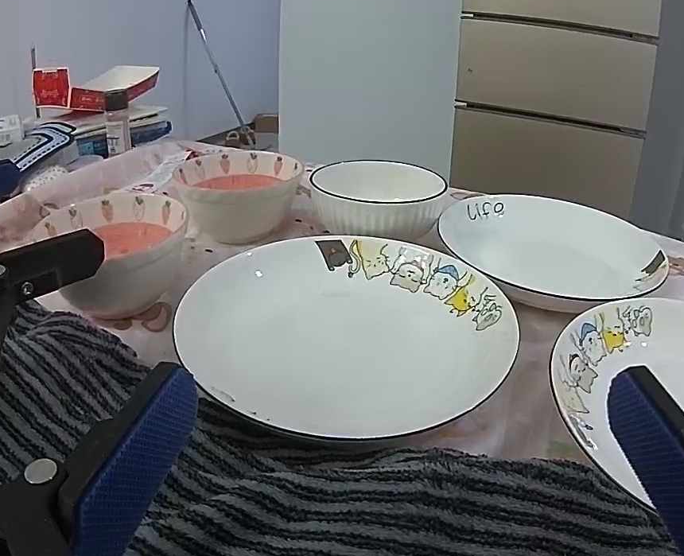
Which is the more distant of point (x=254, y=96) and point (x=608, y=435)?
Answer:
point (x=254, y=96)
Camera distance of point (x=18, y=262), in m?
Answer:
0.142
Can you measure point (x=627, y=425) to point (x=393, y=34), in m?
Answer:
1.911
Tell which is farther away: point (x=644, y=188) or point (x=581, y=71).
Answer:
point (x=644, y=188)
